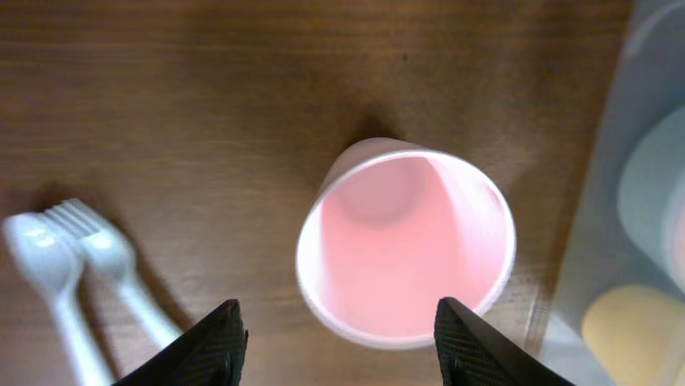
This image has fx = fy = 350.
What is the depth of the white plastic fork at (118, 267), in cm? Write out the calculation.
Actual size ≈ 2.3 cm
Edges: (106, 278), (134, 254)
Apparent size = √((134 - 106)² + (278 - 254)²) = 37 px
Distance = focal length × actual size / apparent size = 350 × 2.3 / 37 = 21.8 cm
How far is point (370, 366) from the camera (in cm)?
24.9
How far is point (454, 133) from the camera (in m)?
0.196
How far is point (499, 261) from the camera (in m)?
0.126
